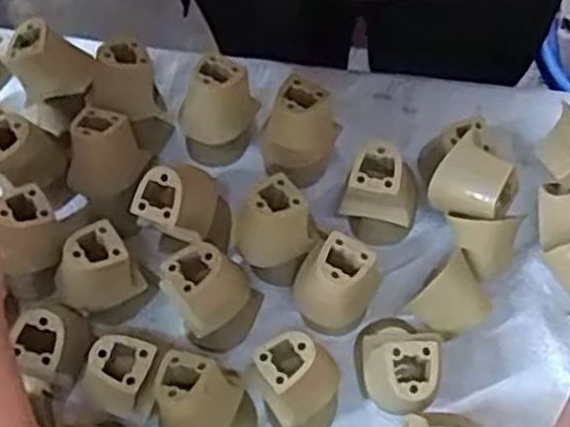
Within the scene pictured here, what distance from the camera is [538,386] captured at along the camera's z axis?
1.439 ft

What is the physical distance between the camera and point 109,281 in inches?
16.97

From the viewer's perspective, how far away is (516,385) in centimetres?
44.3

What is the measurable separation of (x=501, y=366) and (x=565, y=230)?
9.1 cm

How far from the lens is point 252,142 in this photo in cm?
51.2

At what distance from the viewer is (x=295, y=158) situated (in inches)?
18.50

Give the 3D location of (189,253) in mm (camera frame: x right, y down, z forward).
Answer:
(-52, 23, 420)

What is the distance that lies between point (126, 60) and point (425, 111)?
198 millimetres

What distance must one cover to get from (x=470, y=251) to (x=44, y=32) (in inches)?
11.25

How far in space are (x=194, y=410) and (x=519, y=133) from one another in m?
0.280

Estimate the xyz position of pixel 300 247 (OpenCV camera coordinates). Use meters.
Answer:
(0.010, 0.021, 0.447)

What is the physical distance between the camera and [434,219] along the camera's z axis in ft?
1.590

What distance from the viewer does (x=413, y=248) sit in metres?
0.482

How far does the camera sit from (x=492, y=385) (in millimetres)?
444

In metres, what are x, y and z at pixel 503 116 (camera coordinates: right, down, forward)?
(0.149, -0.065, 0.510)

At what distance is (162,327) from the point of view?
480 millimetres
